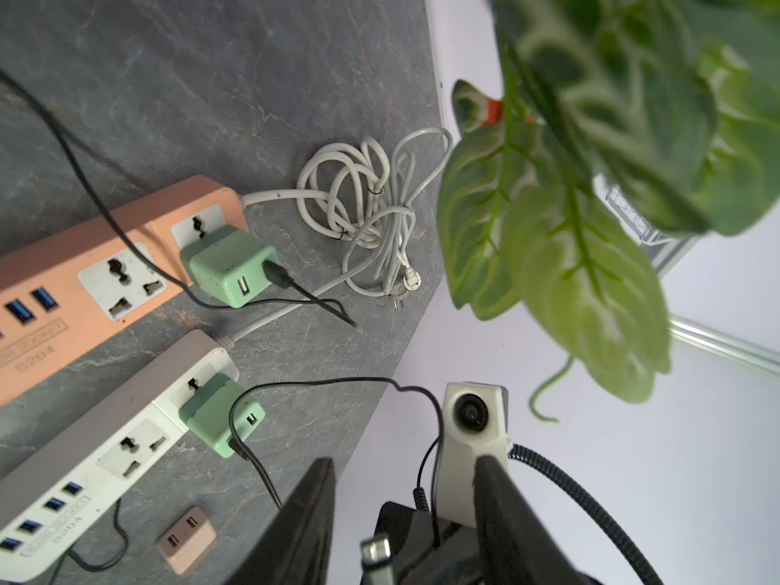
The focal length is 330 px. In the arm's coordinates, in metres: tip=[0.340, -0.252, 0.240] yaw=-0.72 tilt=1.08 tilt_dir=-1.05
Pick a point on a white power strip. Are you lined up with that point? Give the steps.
White power strip: pixel (19, 527)
Spot straight below the gripper: (68, 259)
Gap right in the picture ≈ -0.095 m
Gap up in the picture ≈ -0.115 m
Picture right, in the arm's axes = (cos(yaw), sin(yaw)) = (cos(-0.72), sin(-0.72)) = (0.752, -0.659)
Picture up, in the arm's axes = (-sin(yaw), cos(yaw)) = (0.659, 0.752)
Move = gap right × picture right + gap up × picture up = -0.095 × (0.752, -0.659) + (-0.115) × (0.659, 0.752) = (-0.147, -0.024) m
Goal = tip + move = (0.340, -0.252) + (-0.147, -0.024) = (0.193, -0.276) m
Distance to move = √((-0.147)² + (-0.024)²) = 0.149 m
Lined up (within 0.02 m)? 0.149 ≥ 0.02, so no
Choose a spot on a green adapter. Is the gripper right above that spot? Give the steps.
Green adapter: pixel (224, 259)
Spot straight below the gripper: (68, 259)
Gap right in the picture ≈ 0.054 m
Gap up in the picture ≈ -0.023 m
Picture right, in the arm's axes = (cos(yaw), sin(yaw)) = (cos(-0.72), sin(-0.72)) = (0.752, -0.659)
Picture up, in the arm's axes = (-sin(yaw), cos(yaw)) = (0.659, 0.752)
Move = gap right × picture right + gap up × picture up = 0.054 × (0.752, -0.659) + (-0.023) × (0.659, 0.752) = (0.025, -0.053) m
Goal = tip + move = (0.340, -0.252) + (0.025, -0.053) = (0.365, -0.305) m
Distance to move = √(0.025² + (-0.053)²) = 0.059 m
Lined up (within 0.02 m)? 0.059 ≥ 0.02, so no
